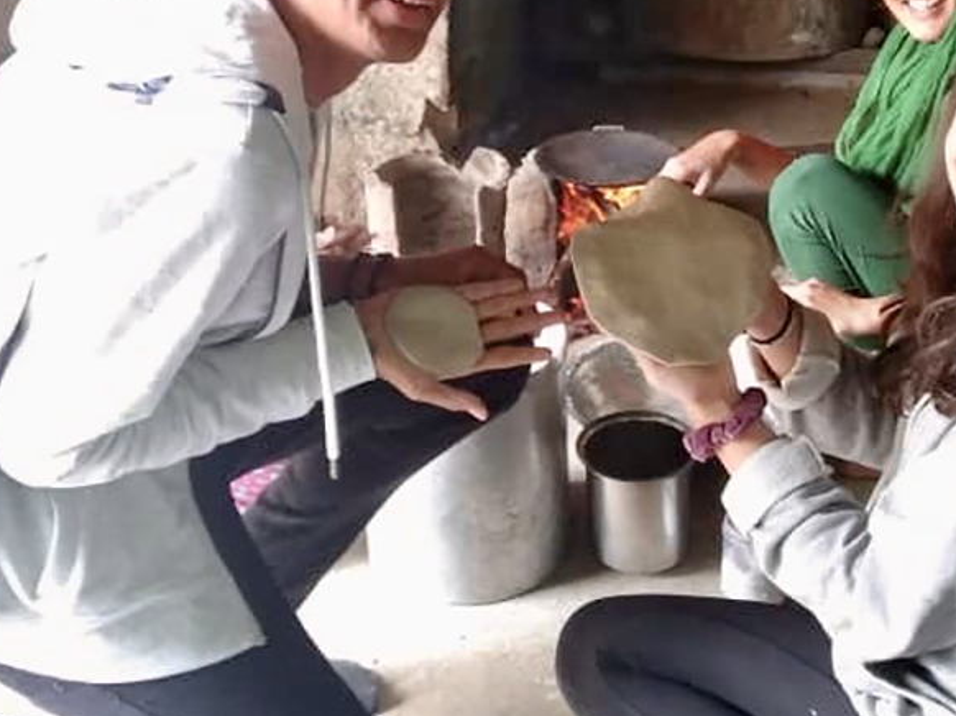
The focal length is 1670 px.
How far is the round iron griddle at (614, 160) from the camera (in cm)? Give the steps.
Edge pixels: (534, 155), (673, 155)
Real size ≈ 25.6 cm
Size in pixels = 673 - 534 = 139 px
Depth = focal length × real size / size in pixels = 1670 × 25.6 / 139 = 307.6 cm
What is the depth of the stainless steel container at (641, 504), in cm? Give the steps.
Edge pixels: (634, 413), (634, 576)
Real size ≈ 24.1 cm
Size in pixels = 576 - 413 = 163 px
Depth = focal length × real size / size in pixels = 1670 × 24.1 / 163 = 246.9 cm
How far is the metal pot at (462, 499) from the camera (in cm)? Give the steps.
Edge pixels: (370, 569), (560, 400)
Real size ≈ 36.1 cm
Size in pixels = √((560 - 370)² + (569 - 400)²) = 254 px
Depth = focal length × real size / size in pixels = 1670 × 36.1 / 254 = 237.4 cm
